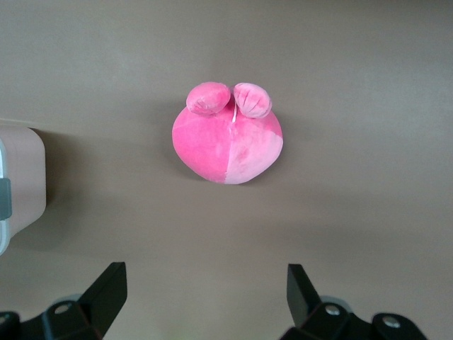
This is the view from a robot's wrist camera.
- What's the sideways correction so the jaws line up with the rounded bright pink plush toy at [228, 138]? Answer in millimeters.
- 14 mm to the right
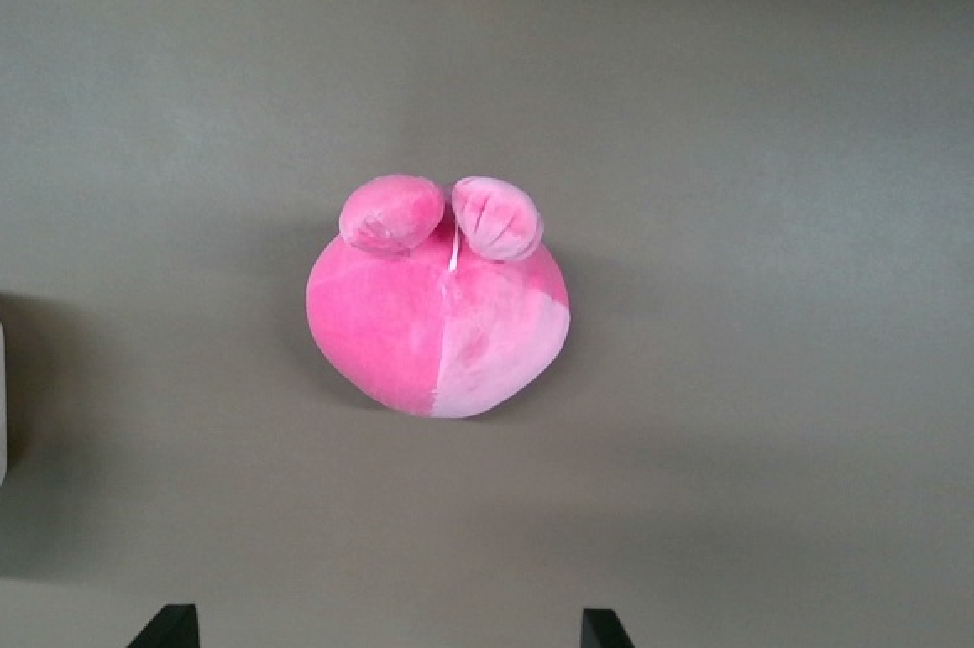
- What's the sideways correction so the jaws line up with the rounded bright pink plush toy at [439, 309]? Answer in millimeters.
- 12 mm to the right
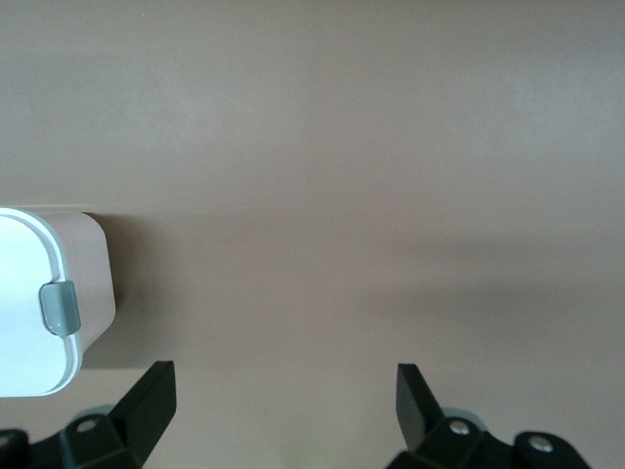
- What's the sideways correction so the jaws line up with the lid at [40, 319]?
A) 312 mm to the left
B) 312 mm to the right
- A
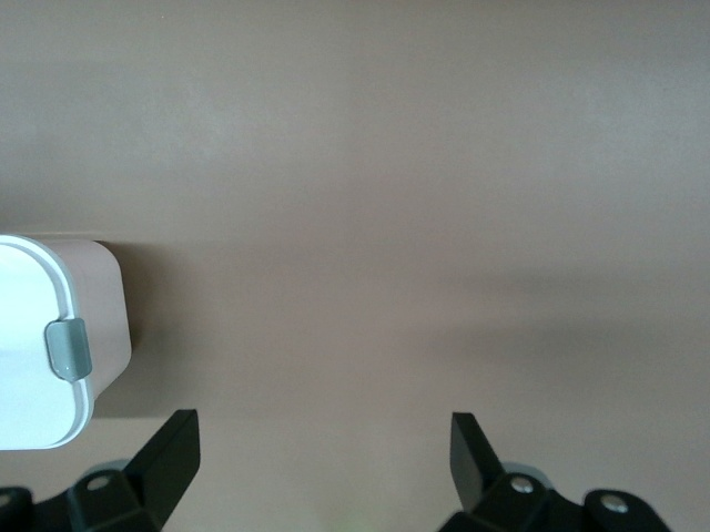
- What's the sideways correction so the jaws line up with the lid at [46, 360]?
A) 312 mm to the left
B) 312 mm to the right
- A
